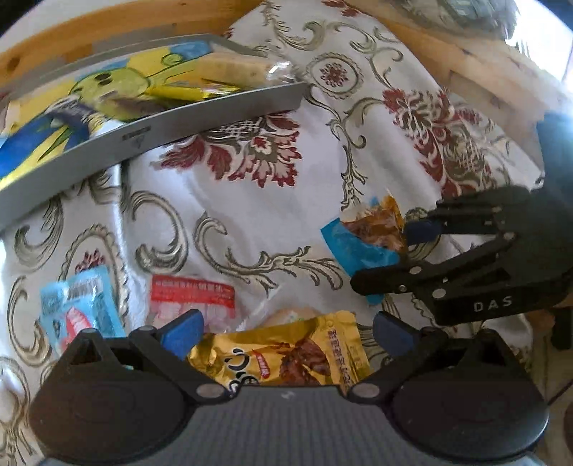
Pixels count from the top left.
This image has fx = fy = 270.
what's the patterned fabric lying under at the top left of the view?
It's under a grey-rimmed tray or bin with colourful packets in it.
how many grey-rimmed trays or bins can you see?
just one
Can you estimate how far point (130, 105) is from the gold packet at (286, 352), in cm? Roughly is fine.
Around 27 cm, point to point.
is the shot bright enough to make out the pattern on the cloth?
Yes, it's well lit and the floral pattern shows clearly.
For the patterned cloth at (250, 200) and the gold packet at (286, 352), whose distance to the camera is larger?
The patterned cloth is more distant.
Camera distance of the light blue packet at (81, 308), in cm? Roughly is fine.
It's 13 cm away.
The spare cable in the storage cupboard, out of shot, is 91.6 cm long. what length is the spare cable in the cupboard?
91.6 cm
